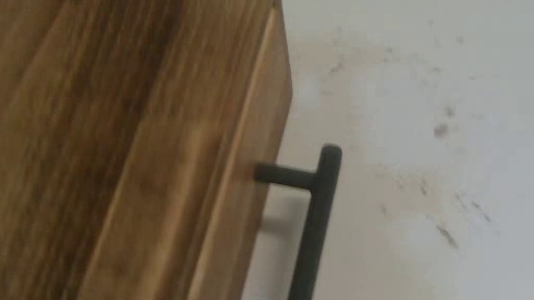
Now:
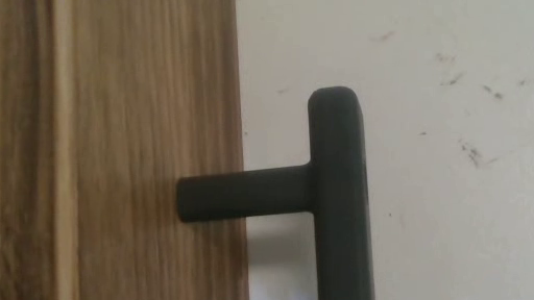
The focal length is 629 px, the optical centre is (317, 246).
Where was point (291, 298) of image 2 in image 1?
[277, 250]
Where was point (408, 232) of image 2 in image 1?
[344, 235]
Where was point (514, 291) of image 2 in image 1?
[386, 273]
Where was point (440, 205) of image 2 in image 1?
[362, 227]
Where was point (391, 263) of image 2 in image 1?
[332, 246]
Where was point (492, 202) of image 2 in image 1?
[387, 232]
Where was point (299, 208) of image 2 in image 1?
[306, 188]
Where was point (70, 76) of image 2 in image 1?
[251, 102]
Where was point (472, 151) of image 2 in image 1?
[384, 208]
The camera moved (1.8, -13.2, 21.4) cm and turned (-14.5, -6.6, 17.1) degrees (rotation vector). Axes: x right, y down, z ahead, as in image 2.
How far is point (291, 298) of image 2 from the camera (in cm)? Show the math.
In image 1: (277, 250)
Lens distortion: small
Without the rotation = (277, 250) rotated by (14.5, 6.6, -17.1) degrees = (328, 91)
Parallax in y = 91 − 298 = -207 px
Pixels from centre = 91 − 246 = -155 px
Depth = (focal length × move down − pixels from centre × move ahead) / parallax = (629 × (-13.2) − (-155) × 21.4) / (-207) = (-8302.8 − (-3317)) / (-207) = -4985.8 / (-207) = 24.1 cm
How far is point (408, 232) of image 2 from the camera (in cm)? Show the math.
In image 1: (344, 235)
Lens distortion: small
Without the rotation = (344, 235) rotated by (14.5, 6.6, -17.1) degrees = (390, 54)
Parallax in y = 54 − 232 = -178 px
Pixels from centre = 54 − 246 = -192 px
Depth = (focal length × move down − pixels from centre × move ahead) / parallax = (629 × (-13.2) − (-192) × 21.4) / (-178) = (-8302.8 − (-4108.8)) / (-178) = -4194 / (-178) = 23.6 cm
